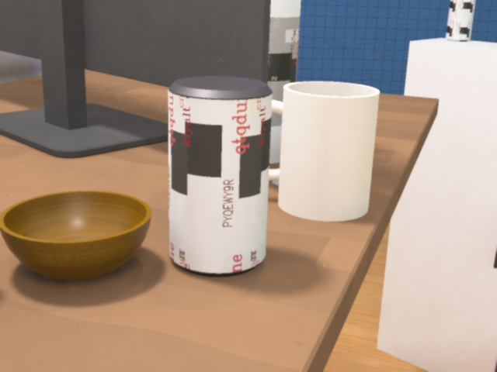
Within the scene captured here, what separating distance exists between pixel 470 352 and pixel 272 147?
1.33 m

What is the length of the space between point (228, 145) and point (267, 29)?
0.628 feet

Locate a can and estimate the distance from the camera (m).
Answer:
[218, 173], 0.389 m

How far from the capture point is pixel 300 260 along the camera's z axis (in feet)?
1.46

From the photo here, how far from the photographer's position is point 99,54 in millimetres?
715

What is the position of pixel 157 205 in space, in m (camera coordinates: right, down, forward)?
(-0.077, 0.017, 0.540)

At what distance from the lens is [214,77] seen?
16.81 inches

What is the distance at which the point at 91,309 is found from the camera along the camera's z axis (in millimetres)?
370

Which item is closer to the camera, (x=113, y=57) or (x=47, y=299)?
(x=47, y=299)

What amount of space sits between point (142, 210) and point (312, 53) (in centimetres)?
261.1

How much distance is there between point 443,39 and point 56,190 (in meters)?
1.46

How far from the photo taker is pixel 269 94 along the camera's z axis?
396 mm

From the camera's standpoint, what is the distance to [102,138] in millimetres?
714

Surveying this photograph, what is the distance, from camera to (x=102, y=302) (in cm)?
37.8

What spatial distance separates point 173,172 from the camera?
405 mm

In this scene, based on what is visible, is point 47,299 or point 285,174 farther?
point 285,174

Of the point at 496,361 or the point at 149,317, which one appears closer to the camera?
the point at 149,317

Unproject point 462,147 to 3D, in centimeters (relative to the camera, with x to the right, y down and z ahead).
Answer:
(55.1, -9.9, 164.3)
